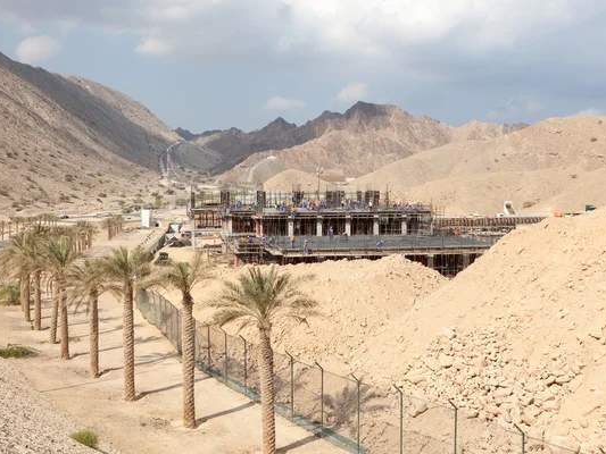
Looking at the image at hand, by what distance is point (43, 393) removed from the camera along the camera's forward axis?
971 inches

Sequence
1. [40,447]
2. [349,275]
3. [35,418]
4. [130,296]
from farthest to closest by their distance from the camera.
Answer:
[349,275]
[130,296]
[35,418]
[40,447]

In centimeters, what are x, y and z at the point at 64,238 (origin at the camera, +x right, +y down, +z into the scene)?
(-1153, 58, 3303)

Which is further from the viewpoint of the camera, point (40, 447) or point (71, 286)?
point (71, 286)

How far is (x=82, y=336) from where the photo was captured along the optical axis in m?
36.4

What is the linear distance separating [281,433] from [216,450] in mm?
2423

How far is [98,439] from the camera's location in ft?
63.4

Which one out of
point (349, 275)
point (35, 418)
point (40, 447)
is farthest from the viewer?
point (349, 275)

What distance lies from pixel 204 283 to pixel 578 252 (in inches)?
852

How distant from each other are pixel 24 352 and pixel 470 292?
65.1ft

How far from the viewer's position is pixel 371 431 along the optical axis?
20991 millimetres

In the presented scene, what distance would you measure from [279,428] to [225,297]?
17.9 ft

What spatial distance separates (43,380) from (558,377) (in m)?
18.9

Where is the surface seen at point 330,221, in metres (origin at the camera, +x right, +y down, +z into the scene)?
(2.41, -0.45, 59.84)

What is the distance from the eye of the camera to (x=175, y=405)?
25.2 metres

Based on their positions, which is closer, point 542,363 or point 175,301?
point 542,363

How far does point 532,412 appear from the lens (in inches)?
773

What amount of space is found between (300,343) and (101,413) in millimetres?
10508

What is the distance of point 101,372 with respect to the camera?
2916 centimetres

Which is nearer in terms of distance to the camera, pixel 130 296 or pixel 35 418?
pixel 35 418

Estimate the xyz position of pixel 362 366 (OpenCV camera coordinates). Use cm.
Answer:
(237, 558, 2713)

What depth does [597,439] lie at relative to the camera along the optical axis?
17731 millimetres

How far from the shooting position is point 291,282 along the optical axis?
69.9 ft
